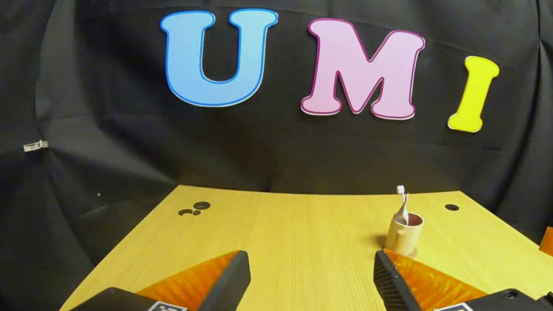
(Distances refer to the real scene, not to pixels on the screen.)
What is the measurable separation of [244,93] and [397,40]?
47.6 centimetres

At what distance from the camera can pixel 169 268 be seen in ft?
1.493

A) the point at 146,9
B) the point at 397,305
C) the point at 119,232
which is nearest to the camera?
the point at 397,305

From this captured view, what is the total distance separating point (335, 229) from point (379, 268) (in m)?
0.535

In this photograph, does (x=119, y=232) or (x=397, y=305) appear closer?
(x=397, y=305)

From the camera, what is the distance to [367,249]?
544mm

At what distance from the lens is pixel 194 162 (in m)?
0.812

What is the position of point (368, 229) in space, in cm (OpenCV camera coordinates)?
(24.5, 23.5, 63.3)

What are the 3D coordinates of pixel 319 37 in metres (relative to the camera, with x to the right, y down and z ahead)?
(0.107, -0.366, 0.613)

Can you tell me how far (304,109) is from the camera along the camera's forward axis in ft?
2.315

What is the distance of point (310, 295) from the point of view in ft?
1.339

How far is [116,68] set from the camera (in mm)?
658

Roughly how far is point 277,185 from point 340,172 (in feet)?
0.706

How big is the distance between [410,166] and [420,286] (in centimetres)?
78.6

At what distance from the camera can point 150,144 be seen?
0.766m

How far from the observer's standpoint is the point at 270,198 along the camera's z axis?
81.4 centimetres

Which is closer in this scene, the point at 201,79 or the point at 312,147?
the point at 201,79

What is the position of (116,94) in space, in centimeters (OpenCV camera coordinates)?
(-53.8, -21.7, 69.4)

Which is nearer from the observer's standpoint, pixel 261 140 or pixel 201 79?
pixel 201 79

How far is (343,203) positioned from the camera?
30.86 inches

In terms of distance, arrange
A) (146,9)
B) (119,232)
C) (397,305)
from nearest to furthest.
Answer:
1. (397,305)
2. (146,9)
3. (119,232)

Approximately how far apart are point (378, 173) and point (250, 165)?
1.391 ft

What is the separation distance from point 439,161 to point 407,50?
459 millimetres
